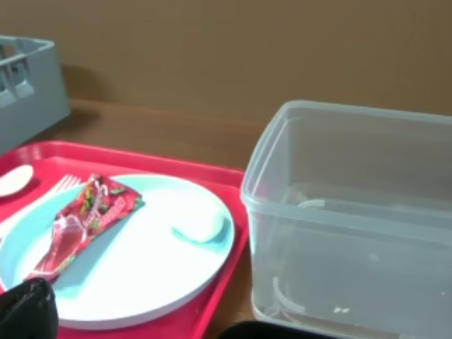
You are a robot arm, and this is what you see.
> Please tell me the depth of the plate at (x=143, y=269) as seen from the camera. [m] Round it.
Around 0.36 metres
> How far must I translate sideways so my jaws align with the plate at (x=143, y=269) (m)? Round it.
Left: 0.11 metres
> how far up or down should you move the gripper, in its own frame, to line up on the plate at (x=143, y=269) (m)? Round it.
Down: 0.18 metres
